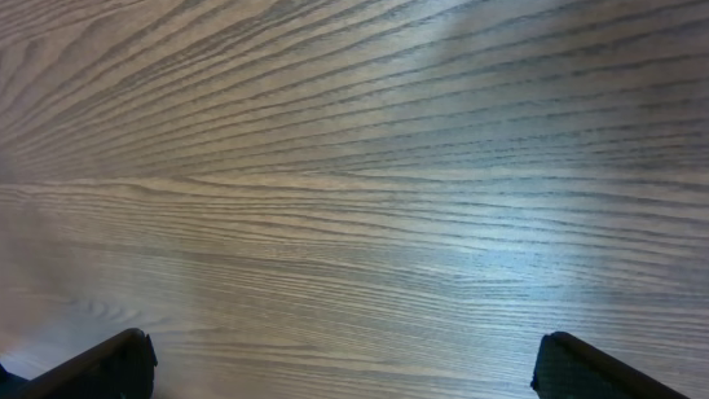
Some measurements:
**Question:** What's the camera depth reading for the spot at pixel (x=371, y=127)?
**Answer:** 23.6 centimetres

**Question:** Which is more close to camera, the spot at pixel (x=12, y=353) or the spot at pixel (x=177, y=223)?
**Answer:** the spot at pixel (x=177, y=223)

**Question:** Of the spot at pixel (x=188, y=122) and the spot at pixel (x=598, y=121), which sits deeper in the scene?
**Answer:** the spot at pixel (x=188, y=122)

